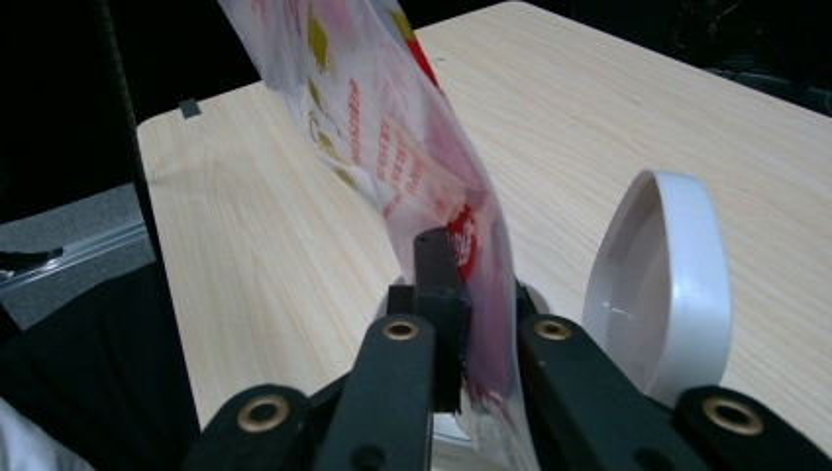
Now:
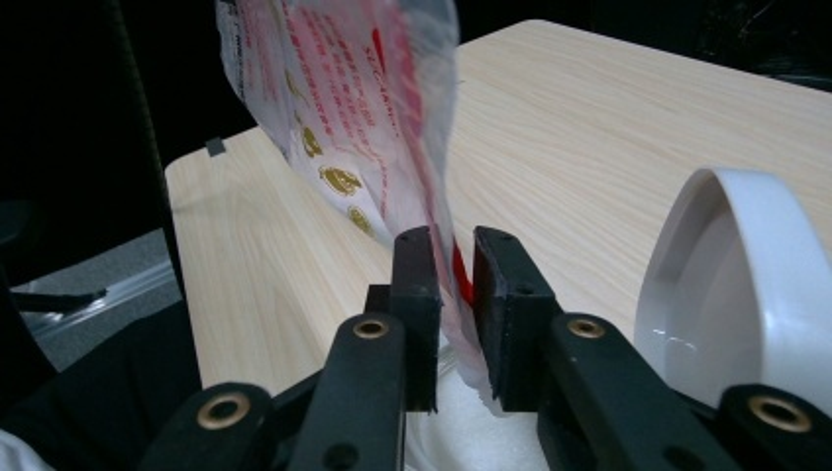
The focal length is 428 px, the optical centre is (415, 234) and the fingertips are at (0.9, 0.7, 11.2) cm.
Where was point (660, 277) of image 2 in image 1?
[608, 259]
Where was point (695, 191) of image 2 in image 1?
[638, 190]
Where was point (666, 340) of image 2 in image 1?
[609, 311]
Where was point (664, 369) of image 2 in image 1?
[606, 336]
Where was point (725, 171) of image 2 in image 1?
[662, 174]
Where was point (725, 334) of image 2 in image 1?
[654, 307]
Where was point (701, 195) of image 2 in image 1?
[642, 193]
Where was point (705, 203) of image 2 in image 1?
[645, 200]
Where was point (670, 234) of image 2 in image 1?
[617, 224]
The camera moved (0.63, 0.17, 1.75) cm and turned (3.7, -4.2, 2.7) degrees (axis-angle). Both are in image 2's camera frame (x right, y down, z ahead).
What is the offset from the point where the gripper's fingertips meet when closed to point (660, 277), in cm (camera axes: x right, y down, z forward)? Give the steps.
In image 1: (608, 259)
Lens distortion: small
Corrected for the turn = (608, 259) rotated by (-3.7, 4.2, -2.7) degrees = (650, 278)
Shift in x = 650 - 660 = -10 px
Pixels from centre = 650 - 415 = 235 px
Depth = (focal length * move right - pixels from centre * move ahead) / shift = (428 * 0.63 - 235 * 1.75) / (-10) = (269.64 - 411.25) / (-10) = -141.61 / (-10) = 14.2 cm
Right of the camera = (x - centre x) * depth / focal length = (660 - 415) * 14.2 / 428 = 8.1 cm
Down from the camera = (y - centre y) * depth / focal length = (277 - 234) * 14.2 / 428 = 1.4 cm
From the fingertips = (right, down, depth) - fingertips = (8.1, 1.4, 14.2) - (0.9, 0.7, 11.2) = (7.2, 0.7, 3.0) cm
Would the fingertips close on that exact spot? no
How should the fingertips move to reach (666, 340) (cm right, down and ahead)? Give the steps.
In image 1: (609, 311)
Lens distortion: small, but the shift is too small to rely on once the turn is undone
Depth by eye ≈ 13.6 cm
Right of the camera = (x - centre x) * depth / focal length = (666 - 415) * 13.6 / 428 = 8.0 cm
Down from the camera = (y - centre y) * depth / focal length = (340 - 234) * 13.6 / 428 = 3.4 cm
From the fingertips = (right, down, depth) - fingertips = (8.0, 3.4, 13.6) - (0.9, 0.7, 11.2) = (7.1, 2.7, 2.4) cm
Would the fingertips close on that exact spot? no
